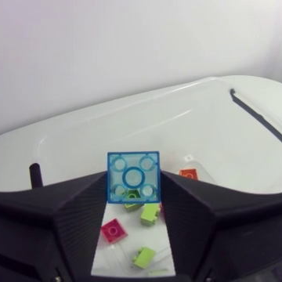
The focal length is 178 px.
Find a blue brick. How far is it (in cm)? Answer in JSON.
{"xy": [133, 178], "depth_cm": 10.2}
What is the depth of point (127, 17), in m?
0.38
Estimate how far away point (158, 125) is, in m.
0.24
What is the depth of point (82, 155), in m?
0.21
